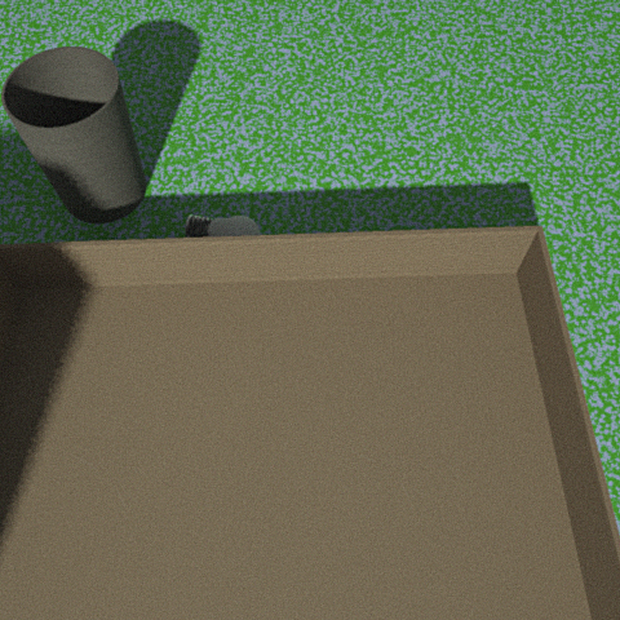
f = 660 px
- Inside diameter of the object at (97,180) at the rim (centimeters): 5
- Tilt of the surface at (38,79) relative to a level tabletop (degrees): 88
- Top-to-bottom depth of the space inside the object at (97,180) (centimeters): 6
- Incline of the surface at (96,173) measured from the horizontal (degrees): 87
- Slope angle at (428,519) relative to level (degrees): 0
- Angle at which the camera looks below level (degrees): 61
